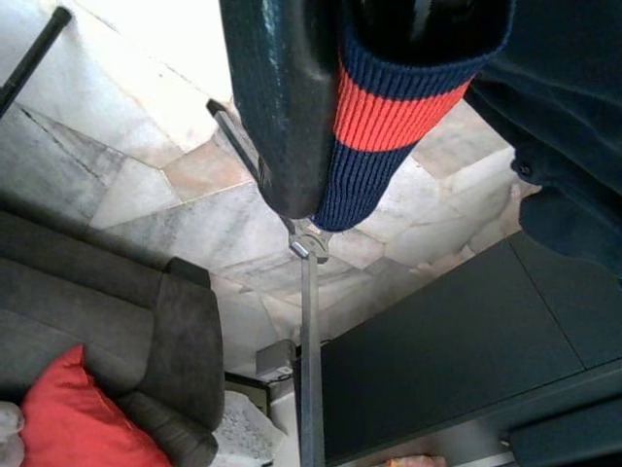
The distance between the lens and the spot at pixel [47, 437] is 75.4cm.
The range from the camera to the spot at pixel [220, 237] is 102.6cm.
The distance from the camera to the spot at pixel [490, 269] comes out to 89.0cm.
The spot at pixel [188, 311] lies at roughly 99.3cm from the camera.
